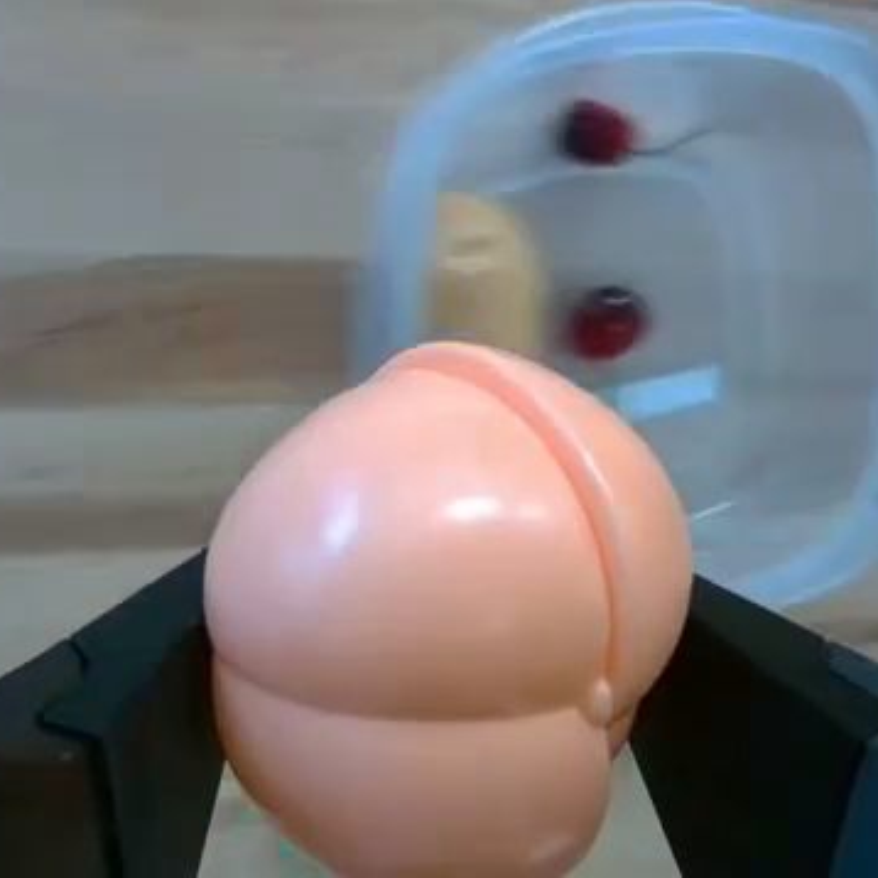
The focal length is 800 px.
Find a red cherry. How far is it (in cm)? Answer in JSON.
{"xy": [606, 327], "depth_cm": 24.5}
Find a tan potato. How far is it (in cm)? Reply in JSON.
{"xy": [486, 280], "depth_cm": 20.4}
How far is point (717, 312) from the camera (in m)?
0.270
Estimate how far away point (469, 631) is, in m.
0.075
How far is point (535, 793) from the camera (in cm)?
7.9
